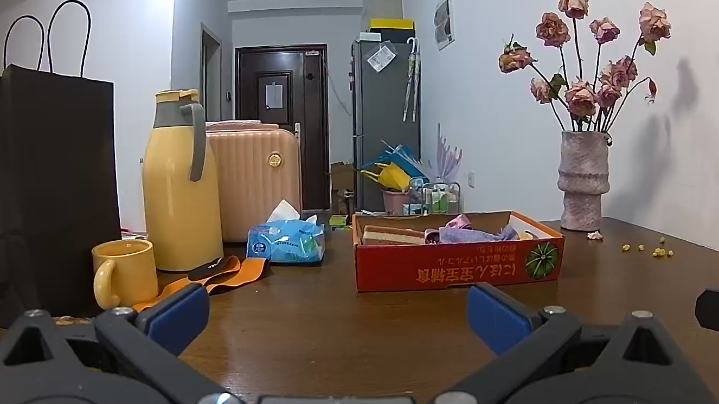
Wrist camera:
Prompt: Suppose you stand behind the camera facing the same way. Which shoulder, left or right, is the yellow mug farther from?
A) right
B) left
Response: A

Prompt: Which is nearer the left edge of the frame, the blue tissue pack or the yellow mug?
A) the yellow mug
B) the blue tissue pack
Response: A

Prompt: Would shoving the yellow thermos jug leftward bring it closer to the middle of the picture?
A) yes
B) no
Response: B

